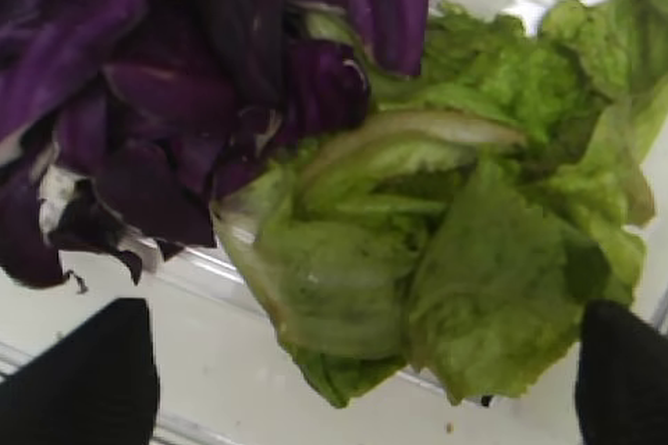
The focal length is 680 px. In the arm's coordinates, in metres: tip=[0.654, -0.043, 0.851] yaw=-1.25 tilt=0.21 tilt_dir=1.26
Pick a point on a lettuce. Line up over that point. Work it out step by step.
Lettuce: pixel (476, 256)
Where the gripper would land: (392, 274)
Error right in the image: about 0.018 m
Error up in the image: about 0.008 m
Image right, in the arm's axes = (cos(yaw), sin(yaw)) = (cos(-1.25), sin(-1.25)) = (0.315, -0.949)
Image up, in the arm's axes = (-sin(yaw), cos(yaw)) = (0.949, 0.315)
Move = error right * image right + error up * image up = 0.018 * (0.315, -0.949) + 0.008 * (0.949, 0.315) = (0.013, -0.015) m
Goal = tip + move = (0.654, -0.043) + (0.013, -0.015) = (0.667, -0.058) m
Length of the move = sqrt(0.013^2 + (-0.015)^2) = 0.01985 m
Already lined up (within 0.02 m)? 0.01985 < 0.02, so yes
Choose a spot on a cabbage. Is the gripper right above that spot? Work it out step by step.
Cabbage: pixel (130, 61)
Where the gripper would land: (392, 274)
Error right in the image: about -0.057 m
Error up in the image: about 0.045 m
Image right, in the arm's axes = (cos(yaw), sin(yaw)) = (cos(-1.25), sin(-1.25)) = (0.315, -0.949)
Image up, in the arm's axes = (-sin(yaw), cos(yaw)) = (0.949, 0.315)
Move = error right * image right + error up * image up = -0.057 * (0.315, -0.949) + 0.045 * (0.949, 0.315) = (0.025, 0.068) m
Goal = tip + move = (0.654, -0.043) + (0.025, 0.068) = (0.679, 0.025) m
Length of the move = sqrt(0.025^2 + 0.068^2) = 0.072 m
Lined up (within 0.02 m)? 0.072 >= 0.02, so no
